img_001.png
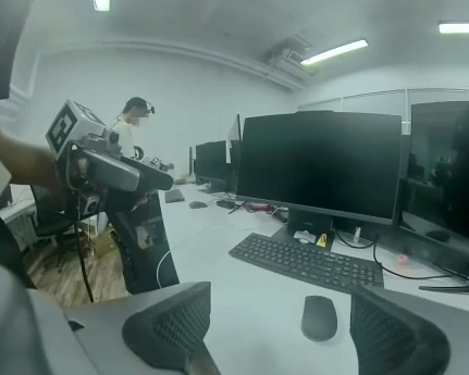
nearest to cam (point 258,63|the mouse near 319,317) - the mouse near 319,317
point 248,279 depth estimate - 36.0 centimetres
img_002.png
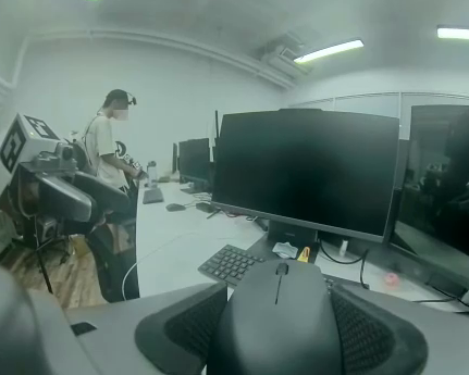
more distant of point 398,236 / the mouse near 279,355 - point 398,236
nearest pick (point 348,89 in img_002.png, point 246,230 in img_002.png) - point 246,230 in img_002.png
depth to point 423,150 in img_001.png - 23.6 centimetres
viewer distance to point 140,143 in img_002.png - 258.3 centimetres
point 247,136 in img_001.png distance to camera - 62.5 centimetres
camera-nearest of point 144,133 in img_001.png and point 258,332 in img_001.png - point 258,332 in img_001.png
